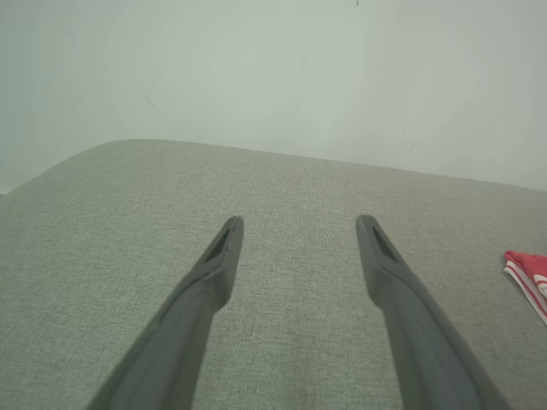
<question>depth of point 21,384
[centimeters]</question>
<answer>approximately 16.4 cm</answer>
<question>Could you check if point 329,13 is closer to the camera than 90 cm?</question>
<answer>yes</answer>
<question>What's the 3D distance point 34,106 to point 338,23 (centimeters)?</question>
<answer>approximately 69.5 cm</answer>
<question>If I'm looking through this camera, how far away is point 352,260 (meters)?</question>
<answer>approximately 0.249 m</answer>
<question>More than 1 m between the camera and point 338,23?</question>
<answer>no</answer>
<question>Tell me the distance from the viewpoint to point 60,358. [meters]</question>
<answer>approximately 0.177 m</answer>
